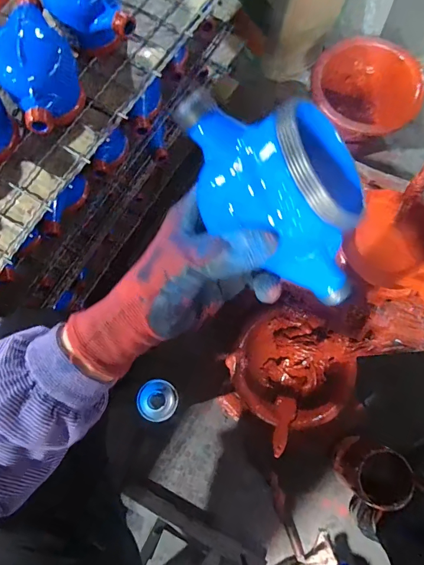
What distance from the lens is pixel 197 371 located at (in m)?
0.774

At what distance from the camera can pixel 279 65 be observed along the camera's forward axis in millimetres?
880

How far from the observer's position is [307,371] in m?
0.711

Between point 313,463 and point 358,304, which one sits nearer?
point 358,304

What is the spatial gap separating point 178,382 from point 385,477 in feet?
1.320

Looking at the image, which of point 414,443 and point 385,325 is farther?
point 414,443

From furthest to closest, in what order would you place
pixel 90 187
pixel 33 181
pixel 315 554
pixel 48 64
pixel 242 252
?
pixel 315 554, pixel 90 187, pixel 33 181, pixel 48 64, pixel 242 252

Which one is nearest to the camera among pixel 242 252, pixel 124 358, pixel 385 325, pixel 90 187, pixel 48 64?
pixel 242 252

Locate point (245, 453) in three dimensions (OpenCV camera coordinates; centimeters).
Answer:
(6.6, 33.3, 73.1)

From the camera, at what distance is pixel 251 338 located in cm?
75.2

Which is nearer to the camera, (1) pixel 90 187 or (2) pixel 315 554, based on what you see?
(1) pixel 90 187

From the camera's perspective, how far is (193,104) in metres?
0.204

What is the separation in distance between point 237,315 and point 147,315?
552 mm

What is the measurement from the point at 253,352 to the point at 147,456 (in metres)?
0.287

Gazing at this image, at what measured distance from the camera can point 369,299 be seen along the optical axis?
514 millimetres

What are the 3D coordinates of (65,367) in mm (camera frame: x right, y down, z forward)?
(-99, 58, 255)

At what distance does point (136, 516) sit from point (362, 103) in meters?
1.022

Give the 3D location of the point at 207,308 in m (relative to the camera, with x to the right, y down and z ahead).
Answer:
(-0.003, 0.019, 0.270)

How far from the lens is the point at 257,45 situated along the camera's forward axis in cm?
83.6

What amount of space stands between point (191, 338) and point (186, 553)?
1.295ft

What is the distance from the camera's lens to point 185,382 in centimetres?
76.7

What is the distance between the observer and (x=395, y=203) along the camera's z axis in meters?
0.531

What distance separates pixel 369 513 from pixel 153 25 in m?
0.840
